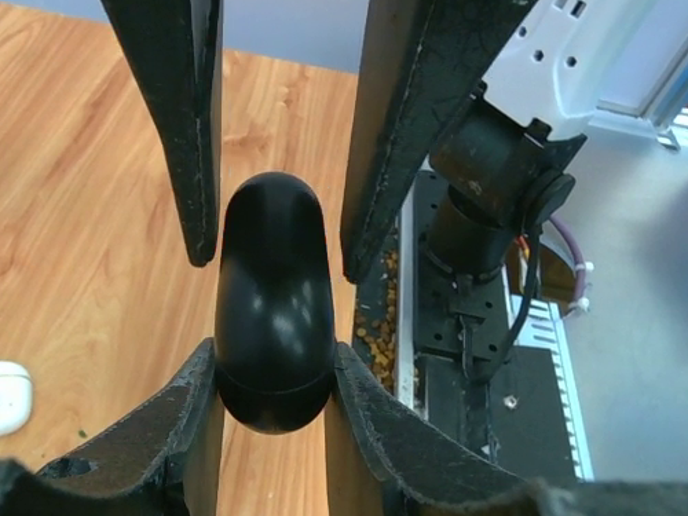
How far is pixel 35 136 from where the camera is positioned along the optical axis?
491 millimetres

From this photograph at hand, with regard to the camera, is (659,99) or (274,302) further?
(659,99)

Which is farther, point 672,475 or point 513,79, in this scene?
point 672,475

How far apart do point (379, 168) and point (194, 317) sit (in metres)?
0.310

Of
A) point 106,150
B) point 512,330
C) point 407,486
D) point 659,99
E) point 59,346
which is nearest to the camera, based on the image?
point 407,486

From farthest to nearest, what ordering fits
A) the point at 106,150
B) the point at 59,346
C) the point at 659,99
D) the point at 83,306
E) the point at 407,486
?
the point at 659,99 > the point at 106,150 > the point at 83,306 > the point at 59,346 > the point at 407,486

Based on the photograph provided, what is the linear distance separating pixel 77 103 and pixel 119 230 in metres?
0.168

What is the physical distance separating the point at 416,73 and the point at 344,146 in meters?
0.475

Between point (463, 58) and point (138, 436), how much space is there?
8.1cm

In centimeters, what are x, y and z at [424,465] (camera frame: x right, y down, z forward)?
(1.0, 2.7, 7.8)

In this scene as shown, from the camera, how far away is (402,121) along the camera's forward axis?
0.371 ft

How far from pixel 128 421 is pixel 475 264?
39.7 cm

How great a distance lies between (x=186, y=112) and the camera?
107 mm

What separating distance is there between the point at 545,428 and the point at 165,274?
0.928ft

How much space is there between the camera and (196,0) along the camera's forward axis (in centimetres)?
9.6

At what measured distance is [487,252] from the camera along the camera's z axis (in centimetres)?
45.5

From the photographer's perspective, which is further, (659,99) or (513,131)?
(659,99)

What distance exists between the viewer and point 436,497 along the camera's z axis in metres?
0.063

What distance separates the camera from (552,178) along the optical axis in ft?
1.273

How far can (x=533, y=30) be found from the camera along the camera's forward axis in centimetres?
35.3

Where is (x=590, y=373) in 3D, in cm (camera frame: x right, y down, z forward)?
(17.9, 8.5, 45.1)

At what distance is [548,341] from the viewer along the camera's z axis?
46.1cm

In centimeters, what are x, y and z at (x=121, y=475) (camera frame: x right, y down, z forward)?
(-2.6, 2.6, 6.7)
